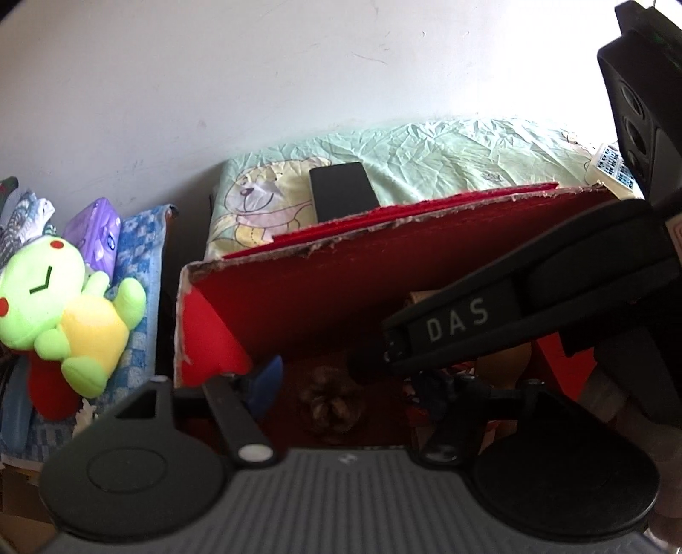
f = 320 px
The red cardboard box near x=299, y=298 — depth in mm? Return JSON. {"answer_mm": 185}
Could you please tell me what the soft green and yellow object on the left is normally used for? Playing or cuddling
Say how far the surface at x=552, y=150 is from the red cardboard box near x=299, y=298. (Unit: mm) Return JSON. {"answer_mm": 528}
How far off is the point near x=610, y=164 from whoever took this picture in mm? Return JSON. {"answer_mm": 374}
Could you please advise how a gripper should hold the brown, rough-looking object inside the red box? Gently, without crushing it
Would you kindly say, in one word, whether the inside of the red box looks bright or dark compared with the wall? Dark
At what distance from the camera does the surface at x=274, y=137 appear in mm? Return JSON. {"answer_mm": 480}
